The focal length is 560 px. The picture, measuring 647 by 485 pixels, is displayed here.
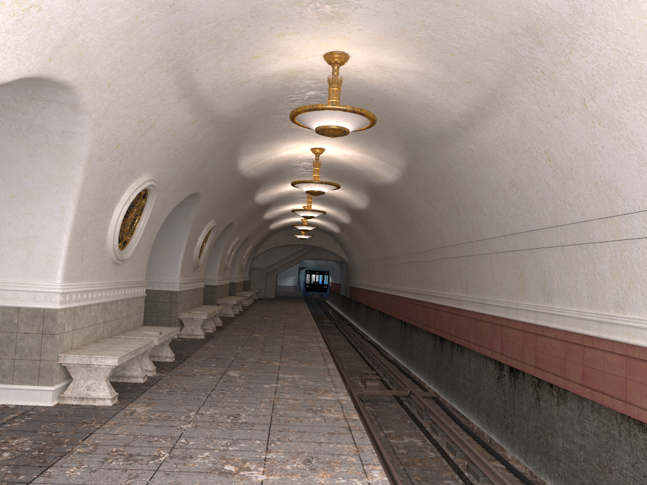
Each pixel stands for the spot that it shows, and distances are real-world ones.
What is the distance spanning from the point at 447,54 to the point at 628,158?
6.76 ft

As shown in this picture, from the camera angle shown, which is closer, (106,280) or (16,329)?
(16,329)

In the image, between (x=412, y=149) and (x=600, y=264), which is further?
(x=412, y=149)

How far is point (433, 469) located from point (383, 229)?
9633mm

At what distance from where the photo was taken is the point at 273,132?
9.61 m

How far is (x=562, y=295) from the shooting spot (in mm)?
6657

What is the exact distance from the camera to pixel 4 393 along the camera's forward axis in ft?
18.5

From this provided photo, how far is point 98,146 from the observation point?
18.1ft

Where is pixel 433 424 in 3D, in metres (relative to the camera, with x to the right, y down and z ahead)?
(1.84, 3.07, 9.42)

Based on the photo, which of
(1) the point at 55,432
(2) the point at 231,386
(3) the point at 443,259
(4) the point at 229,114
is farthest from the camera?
(3) the point at 443,259

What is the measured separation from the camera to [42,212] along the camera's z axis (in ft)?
18.6

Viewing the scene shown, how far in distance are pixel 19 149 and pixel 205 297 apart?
12.6 metres

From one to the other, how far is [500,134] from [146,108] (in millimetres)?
4023

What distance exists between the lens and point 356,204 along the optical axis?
1692 centimetres

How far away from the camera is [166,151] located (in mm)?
7352

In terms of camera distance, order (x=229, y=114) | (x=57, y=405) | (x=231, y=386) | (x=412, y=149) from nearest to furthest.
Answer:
(x=57, y=405)
(x=231, y=386)
(x=229, y=114)
(x=412, y=149)

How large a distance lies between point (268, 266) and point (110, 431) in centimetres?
2631

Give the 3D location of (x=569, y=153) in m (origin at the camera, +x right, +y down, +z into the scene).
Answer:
(2.48, -0.90, 5.65)

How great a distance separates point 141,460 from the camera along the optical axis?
4.19m

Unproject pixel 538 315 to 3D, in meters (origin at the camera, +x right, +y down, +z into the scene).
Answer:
(2.80, 0.95, 7.28)

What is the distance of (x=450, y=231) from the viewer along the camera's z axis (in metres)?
10.7

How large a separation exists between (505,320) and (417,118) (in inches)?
130
